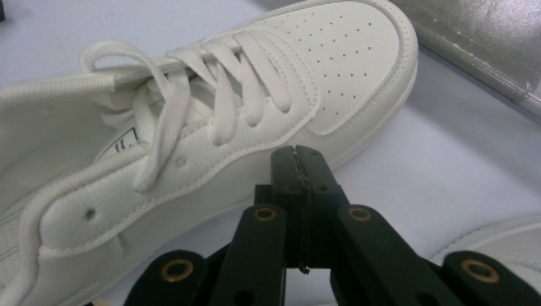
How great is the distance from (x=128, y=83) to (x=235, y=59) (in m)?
0.047

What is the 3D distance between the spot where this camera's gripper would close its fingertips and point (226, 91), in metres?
0.042

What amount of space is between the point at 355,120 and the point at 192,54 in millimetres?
82

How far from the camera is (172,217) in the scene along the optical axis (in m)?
0.117

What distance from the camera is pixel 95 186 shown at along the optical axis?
0.090 m

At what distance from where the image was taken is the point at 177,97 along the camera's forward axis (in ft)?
0.349

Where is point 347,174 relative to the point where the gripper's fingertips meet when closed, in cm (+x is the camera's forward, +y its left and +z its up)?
(6.7, -4.1, -0.7)

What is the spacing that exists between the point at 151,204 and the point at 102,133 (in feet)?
0.202

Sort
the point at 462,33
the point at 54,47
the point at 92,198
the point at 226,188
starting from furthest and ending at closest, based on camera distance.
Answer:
1. the point at 54,47
2. the point at 462,33
3. the point at 226,188
4. the point at 92,198

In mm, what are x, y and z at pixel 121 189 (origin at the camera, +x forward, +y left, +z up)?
(95, 51, -13)

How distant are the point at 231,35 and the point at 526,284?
0.443 feet

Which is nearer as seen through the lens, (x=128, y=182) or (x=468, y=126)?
(x=128, y=182)

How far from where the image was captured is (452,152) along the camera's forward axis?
17.8 cm

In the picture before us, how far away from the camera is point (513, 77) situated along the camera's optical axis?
18.4 centimetres

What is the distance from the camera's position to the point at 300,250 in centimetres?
7.9

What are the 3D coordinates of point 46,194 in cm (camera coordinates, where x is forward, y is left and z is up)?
(8.4, 6.8, -1.3)

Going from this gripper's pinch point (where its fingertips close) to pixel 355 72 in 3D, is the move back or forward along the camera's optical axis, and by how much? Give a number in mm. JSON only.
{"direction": "forward", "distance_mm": 23}

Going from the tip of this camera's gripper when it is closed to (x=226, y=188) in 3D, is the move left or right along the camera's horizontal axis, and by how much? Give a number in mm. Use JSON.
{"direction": "left", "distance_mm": 28}

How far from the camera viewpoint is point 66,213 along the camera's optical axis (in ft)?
0.280

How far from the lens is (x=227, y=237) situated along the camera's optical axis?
17.4 centimetres

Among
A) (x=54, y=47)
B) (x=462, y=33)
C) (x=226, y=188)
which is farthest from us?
(x=54, y=47)

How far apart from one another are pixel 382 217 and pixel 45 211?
0.097 m

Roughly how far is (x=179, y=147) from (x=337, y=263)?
6.7 cm

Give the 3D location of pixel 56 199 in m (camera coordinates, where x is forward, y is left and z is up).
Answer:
(0.084, 0.065, -0.014)

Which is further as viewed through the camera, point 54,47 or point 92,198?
point 54,47

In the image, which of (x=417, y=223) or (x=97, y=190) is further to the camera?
(x=417, y=223)

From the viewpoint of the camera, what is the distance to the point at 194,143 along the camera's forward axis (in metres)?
0.105
